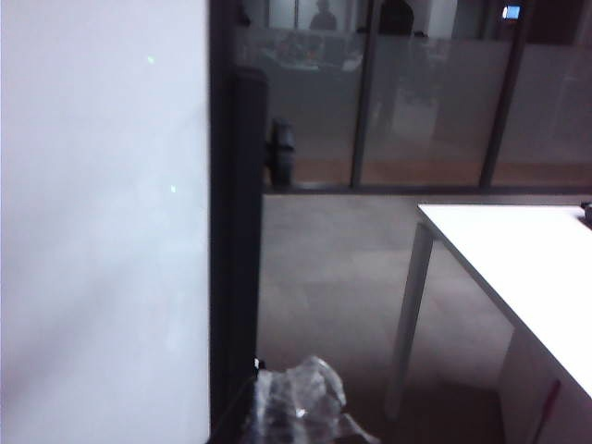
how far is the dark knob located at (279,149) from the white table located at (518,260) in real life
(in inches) about 32.6 inches
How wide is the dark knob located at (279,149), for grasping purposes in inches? about 0.7 inches
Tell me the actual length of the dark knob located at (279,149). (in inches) about 1.7 inches
